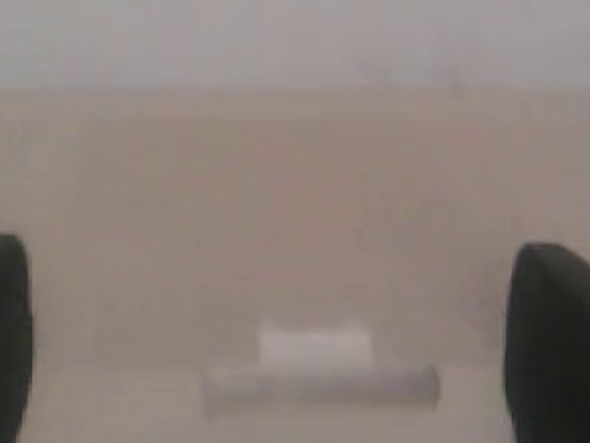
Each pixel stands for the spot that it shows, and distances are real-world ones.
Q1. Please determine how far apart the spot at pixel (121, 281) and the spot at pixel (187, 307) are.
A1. 9 mm

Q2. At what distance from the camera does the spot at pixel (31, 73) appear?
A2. 111 mm

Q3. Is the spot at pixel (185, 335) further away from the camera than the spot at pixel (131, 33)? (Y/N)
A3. Y

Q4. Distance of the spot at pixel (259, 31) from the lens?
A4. 113 mm

